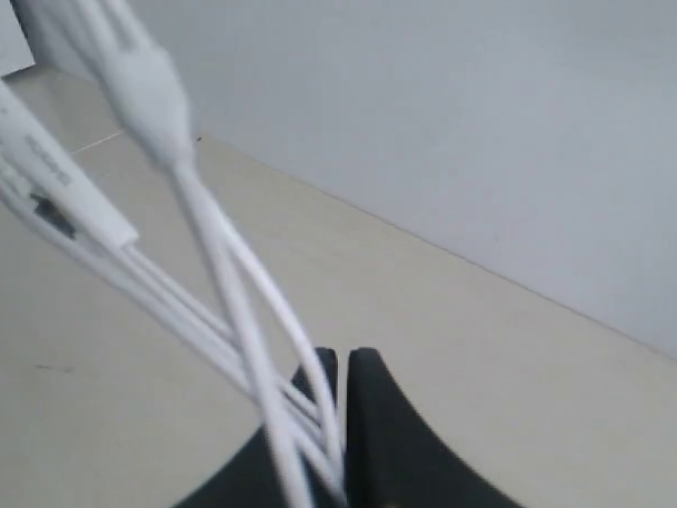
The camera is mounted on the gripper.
**Question:** Is the spot at (299, 235) at less than 340 mm from the camera?
**Answer:** nope

**Question:** The spot at (380, 499) is how far from the camera? A rough figure will do.
**Answer:** 66 mm

**Question:** Camera-to-spot at (598, 21) range? A rough figure will do.
**Answer:** 363 mm

